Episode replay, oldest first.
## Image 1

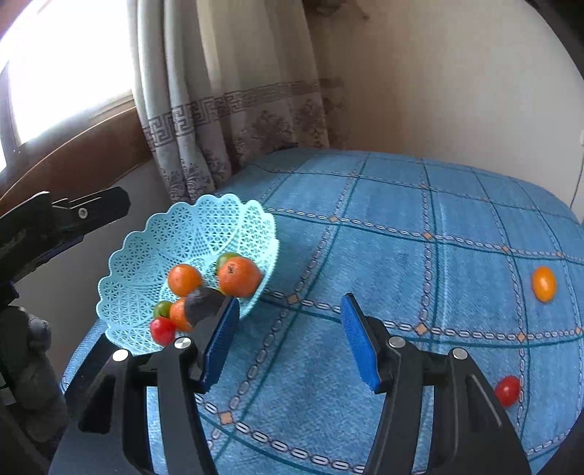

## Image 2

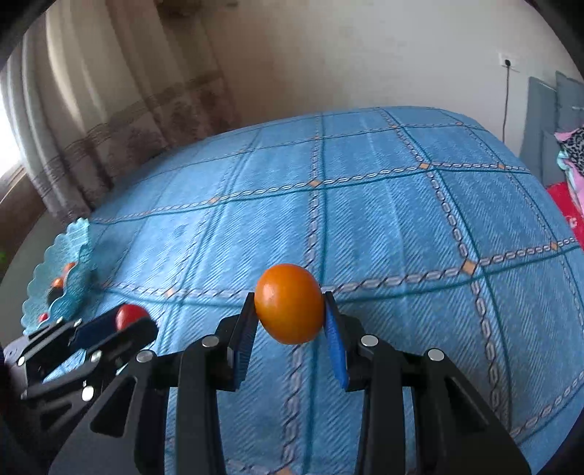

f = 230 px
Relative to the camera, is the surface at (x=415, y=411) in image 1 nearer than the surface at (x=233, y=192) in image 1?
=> Yes
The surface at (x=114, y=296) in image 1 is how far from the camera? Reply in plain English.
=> About 19.4 centimeters.
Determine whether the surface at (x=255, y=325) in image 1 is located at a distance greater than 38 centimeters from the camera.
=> No
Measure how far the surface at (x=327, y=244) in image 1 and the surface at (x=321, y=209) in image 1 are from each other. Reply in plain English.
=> Around 6.9 centimeters.
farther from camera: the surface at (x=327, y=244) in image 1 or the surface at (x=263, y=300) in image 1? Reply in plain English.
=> The more distant is the surface at (x=327, y=244) in image 1.
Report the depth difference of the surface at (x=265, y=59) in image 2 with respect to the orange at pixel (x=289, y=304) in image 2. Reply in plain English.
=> Something like 67.8 centimeters.
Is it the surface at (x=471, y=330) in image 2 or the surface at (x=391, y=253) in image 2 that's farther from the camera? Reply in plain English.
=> It would be the surface at (x=391, y=253) in image 2.
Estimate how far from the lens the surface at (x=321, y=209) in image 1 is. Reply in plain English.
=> 31.2 centimeters.
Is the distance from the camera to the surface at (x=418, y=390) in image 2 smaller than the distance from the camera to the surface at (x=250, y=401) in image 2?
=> Yes
